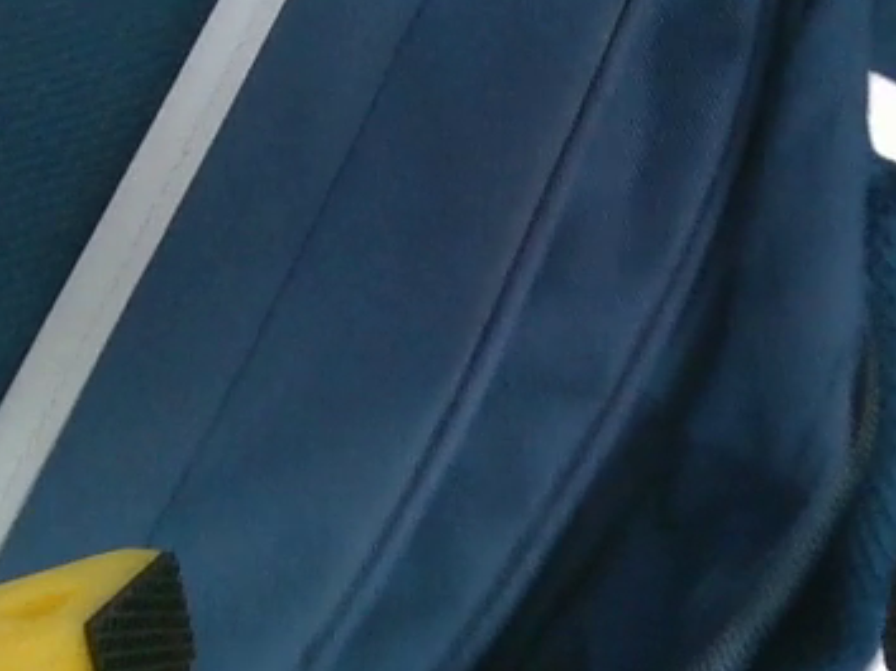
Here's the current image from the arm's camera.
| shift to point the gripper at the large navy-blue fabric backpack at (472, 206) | left 11mm / up 4mm |
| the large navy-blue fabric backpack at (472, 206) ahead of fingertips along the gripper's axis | 77mm |
